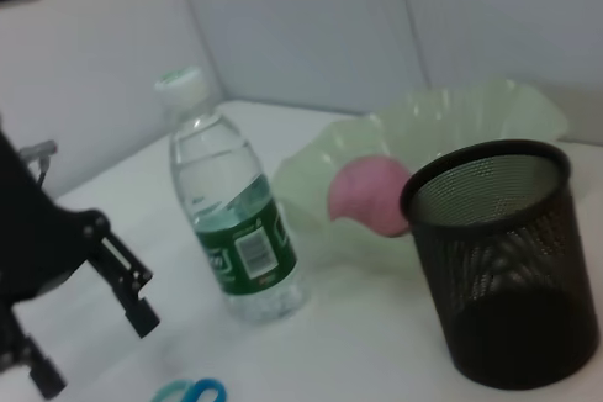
Question: Which has the bigger maximum extent, the bottle or the pen holder?
A: the pen holder B: the bottle
Answer: B

Question: distance from camera to the bottle?
A: 11 inches B: 19 inches
Answer: B

Question: Can you tell whether the pen holder is broader than 6 inches?
A: Yes B: No
Answer: B

Question: distance the pen holder at (509, 247) and the bottle at (222, 188)
A: 8 inches B: 2 inches C: 4 inches
Answer: A

Question: Let's figure out how wide the bottle is. Report lengths in inches. No need to be exact.
Answer: 2 inches

